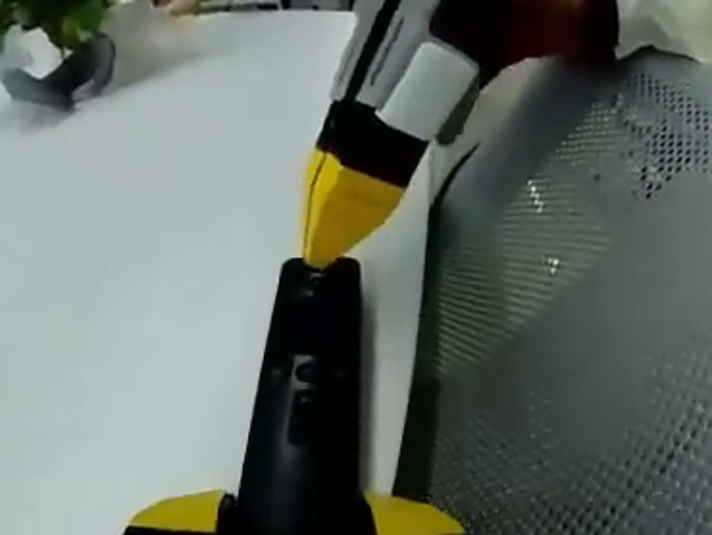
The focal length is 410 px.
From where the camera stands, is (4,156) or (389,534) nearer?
(389,534)

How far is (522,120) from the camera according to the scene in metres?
0.20

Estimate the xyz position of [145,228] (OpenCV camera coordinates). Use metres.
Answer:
(-0.125, -0.025, 0.219)

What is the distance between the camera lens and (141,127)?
1.111ft

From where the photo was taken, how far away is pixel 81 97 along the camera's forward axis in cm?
43.5

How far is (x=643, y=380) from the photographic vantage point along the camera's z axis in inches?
3.67

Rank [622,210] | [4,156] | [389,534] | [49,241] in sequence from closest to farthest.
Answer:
[389,534] < [622,210] < [49,241] < [4,156]

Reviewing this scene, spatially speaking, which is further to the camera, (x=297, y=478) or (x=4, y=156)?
(x=4, y=156)

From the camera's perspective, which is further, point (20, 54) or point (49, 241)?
point (20, 54)

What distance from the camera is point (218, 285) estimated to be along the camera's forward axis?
0.616ft

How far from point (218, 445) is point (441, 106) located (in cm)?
13.4

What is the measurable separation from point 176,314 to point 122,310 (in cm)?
2.9

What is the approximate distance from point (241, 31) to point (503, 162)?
0.84m

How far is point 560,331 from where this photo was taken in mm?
131

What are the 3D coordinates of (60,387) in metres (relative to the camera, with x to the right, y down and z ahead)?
(-0.124, 0.050, 0.133)

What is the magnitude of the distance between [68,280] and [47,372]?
6.2 cm

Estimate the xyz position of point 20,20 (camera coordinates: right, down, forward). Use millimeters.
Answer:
(-465, -379, 354)

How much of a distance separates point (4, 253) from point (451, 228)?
28.4cm

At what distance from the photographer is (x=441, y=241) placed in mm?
230

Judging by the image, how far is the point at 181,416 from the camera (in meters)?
0.13

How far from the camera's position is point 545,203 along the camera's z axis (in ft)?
0.54

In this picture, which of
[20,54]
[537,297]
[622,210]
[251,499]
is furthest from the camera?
[20,54]

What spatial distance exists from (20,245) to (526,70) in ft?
1.10
